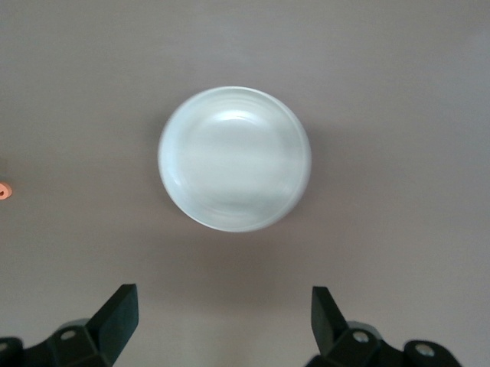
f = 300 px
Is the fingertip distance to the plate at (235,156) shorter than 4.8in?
no
